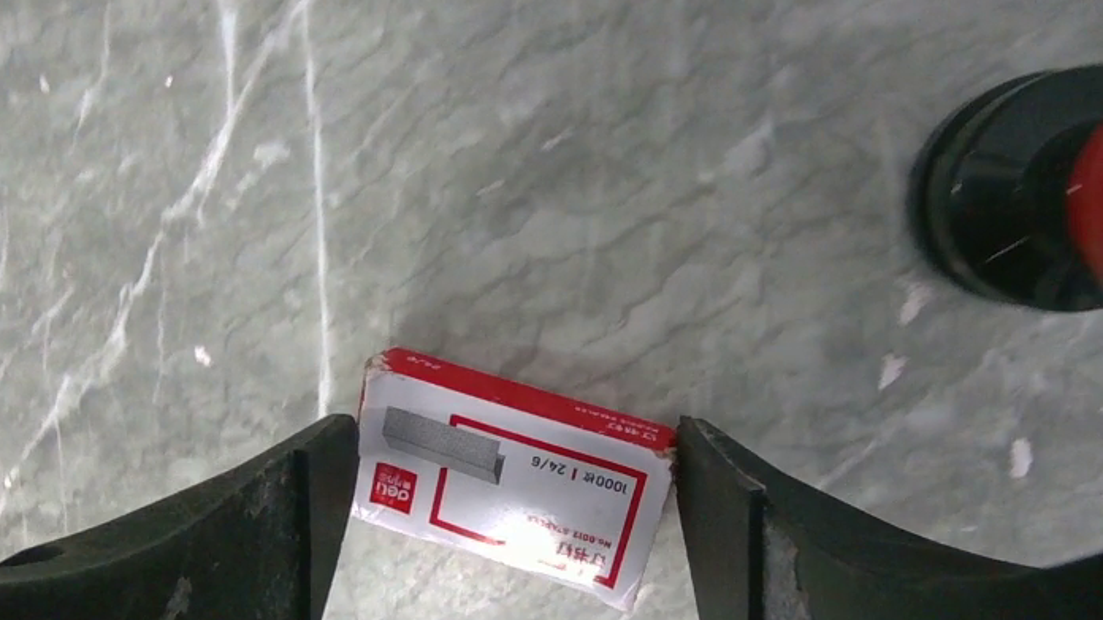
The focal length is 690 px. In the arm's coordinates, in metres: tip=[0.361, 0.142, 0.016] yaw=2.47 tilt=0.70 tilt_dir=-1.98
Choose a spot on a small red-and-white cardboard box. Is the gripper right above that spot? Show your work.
Small red-and-white cardboard box: at (512, 473)
Going straight down, the gripper lands at: (515, 438)
Gap right in the picture ≈ 0.000 m
Gap up in the picture ≈ -0.008 m
Picture right, in the arm's axes = (cos(yaw), sin(yaw)) = (cos(2.47), sin(2.47)) = (-0.783, 0.622)
Picture up, in the arm's axes = (-sin(yaw), cos(yaw)) = (-0.622, -0.783)
Move = gap right × picture right + gap up × picture up = 0.000 × (-0.783, 0.622) + (-0.008) × (-0.622, -0.783) = (0.005, 0.006) m
Target = tip + move = (0.361, 0.142) + (0.005, 0.006) = (0.366, 0.148) m
Distance to move = √(0.005² + 0.006²) = 0.008 m
Lined up (within 0.02 m)? 0.008 < 0.02, so yes
